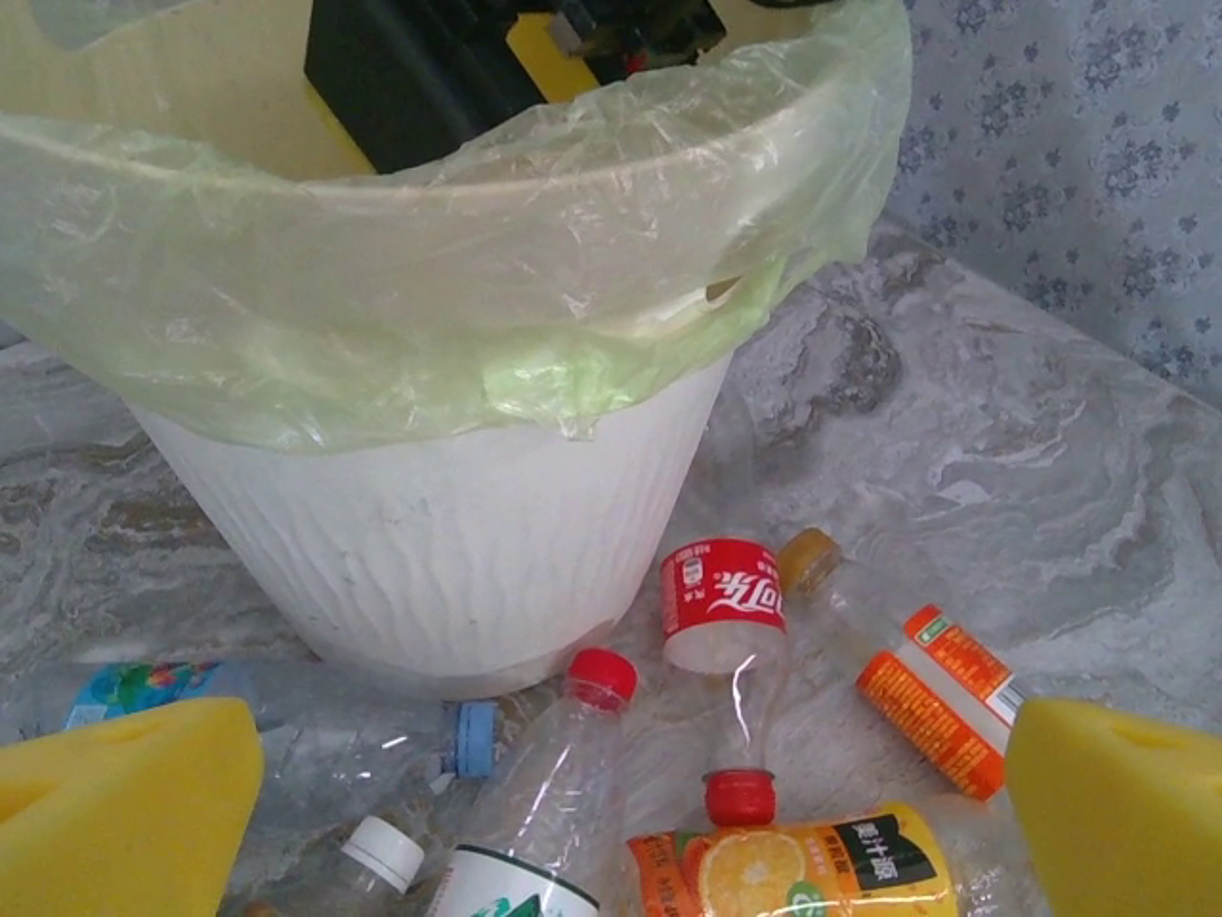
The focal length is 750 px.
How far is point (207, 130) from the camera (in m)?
0.313
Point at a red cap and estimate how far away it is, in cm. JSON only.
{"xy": [739, 797], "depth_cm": 31.8}
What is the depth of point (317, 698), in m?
0.320
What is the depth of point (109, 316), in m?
0.140
